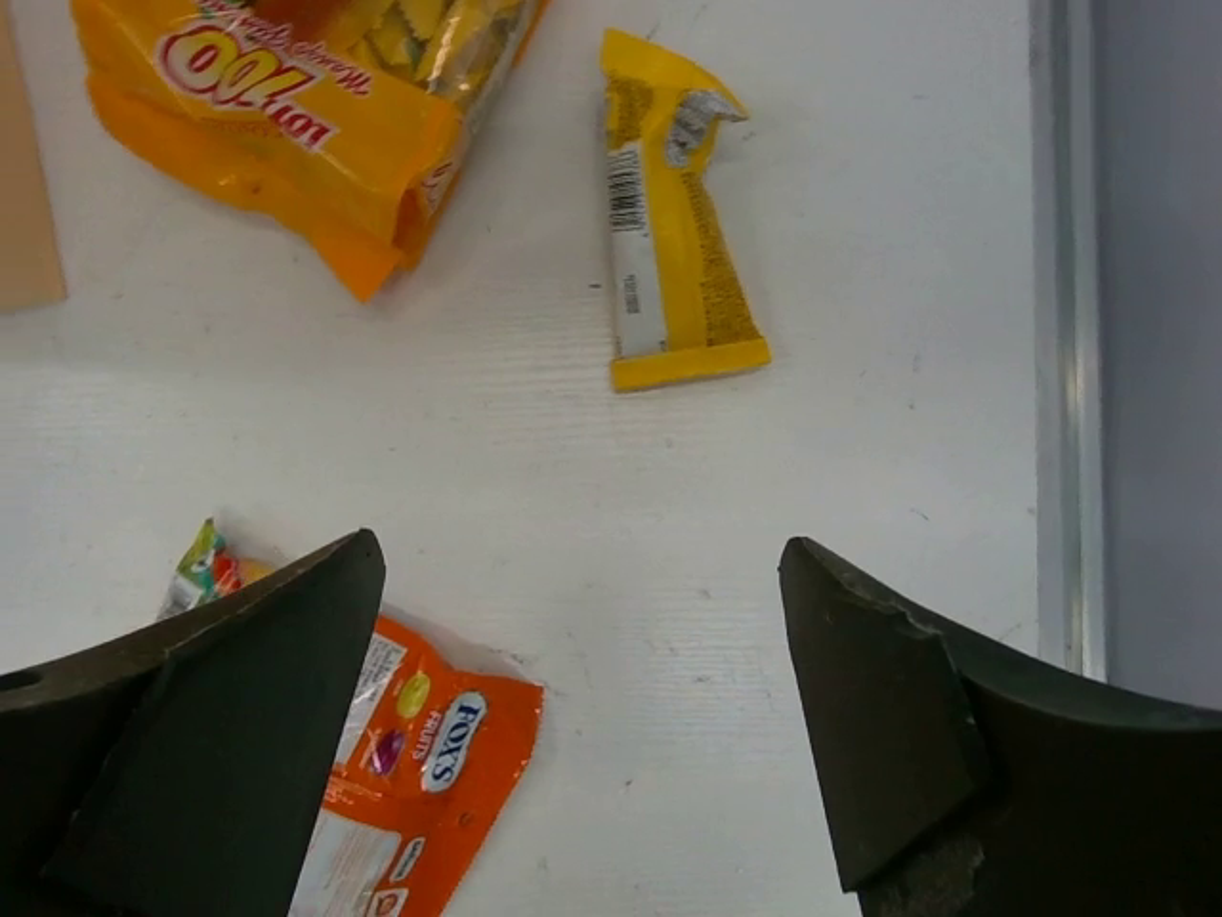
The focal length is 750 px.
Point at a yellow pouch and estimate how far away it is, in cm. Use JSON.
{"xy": [684, 323], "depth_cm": 29.7}
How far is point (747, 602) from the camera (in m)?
0.320
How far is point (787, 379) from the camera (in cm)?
31.9
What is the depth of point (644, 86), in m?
0.277
